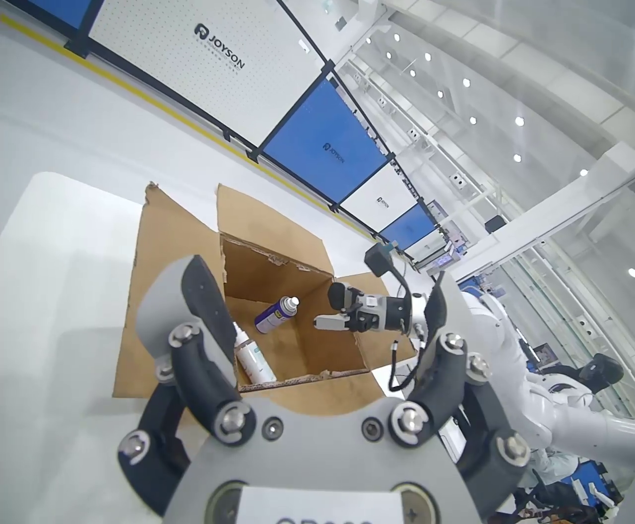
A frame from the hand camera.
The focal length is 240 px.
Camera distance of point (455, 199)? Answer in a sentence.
The depth of point (455, 199) is 589 centimeters.

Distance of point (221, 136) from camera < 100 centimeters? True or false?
false

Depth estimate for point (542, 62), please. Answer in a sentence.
The estimated depth of point (542, 62) from the camera is 349 centimeters.

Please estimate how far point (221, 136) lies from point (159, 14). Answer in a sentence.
Measured in 3D, the distance from point (221, 136) to point (159, 14) is 94 centimeters.

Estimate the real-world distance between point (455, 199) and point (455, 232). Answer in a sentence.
The distance from point (455, 199) to point (455, 232) is 83 centimeters.

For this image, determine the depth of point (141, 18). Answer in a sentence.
The distance from the camera to point (141, 18) comes out to 139 centimeters.

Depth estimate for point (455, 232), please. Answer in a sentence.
Looking through the camera, point (455, 232) is about 591 centimeters away.

